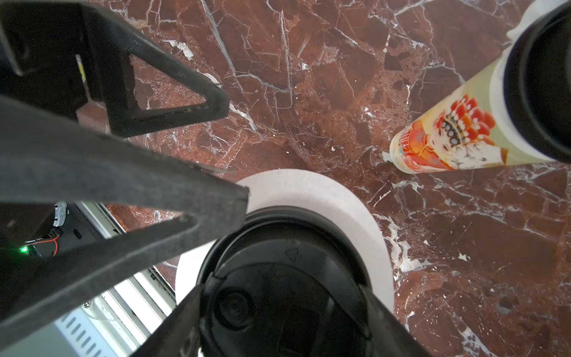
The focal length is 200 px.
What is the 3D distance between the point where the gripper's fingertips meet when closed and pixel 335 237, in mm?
36

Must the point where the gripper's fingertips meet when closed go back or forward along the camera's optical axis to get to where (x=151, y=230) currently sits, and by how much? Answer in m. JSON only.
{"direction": "back", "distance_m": 0.034}

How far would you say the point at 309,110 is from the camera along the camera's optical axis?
0.964 feet

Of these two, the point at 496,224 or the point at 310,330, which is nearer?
the point at 310,330

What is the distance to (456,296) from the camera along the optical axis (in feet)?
0.87

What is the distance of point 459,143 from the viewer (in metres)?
0.17

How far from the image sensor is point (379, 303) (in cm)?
7.9

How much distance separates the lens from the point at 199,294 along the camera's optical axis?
0.09 m

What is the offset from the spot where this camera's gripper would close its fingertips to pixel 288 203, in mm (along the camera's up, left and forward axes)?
(38, -5, 18)

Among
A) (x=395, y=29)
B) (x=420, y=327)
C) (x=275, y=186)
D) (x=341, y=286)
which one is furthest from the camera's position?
(x=395, y=29)

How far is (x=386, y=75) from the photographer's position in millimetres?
294

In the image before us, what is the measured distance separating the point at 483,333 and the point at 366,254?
0.30 metres

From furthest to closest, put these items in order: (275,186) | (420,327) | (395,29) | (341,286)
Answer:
(395,29) → (420,327) → (275,186) → (341,286)

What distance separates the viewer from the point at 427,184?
27.9 centimetres

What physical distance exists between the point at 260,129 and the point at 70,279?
26.0 centimetres

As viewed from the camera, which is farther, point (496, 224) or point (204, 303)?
point (496, 224)

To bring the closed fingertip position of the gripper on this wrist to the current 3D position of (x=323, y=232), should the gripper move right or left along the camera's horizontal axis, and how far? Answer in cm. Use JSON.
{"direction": "right", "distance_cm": 2.1}

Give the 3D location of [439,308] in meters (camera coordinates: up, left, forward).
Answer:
(-0.158, -0.212, 0.264)

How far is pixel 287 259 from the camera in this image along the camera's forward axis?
8.3 centimetres

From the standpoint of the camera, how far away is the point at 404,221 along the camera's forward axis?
0.28 meters

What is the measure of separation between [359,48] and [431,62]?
107 millimetres

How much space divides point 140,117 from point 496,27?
474 mm

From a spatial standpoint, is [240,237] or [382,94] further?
[382,94]

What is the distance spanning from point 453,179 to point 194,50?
41.6cm

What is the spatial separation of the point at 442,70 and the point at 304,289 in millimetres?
363

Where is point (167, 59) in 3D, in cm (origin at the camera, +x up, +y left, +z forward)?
(6.6, 6.5, 11.7)

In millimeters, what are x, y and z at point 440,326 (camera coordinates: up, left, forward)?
(-179, -212, 262)
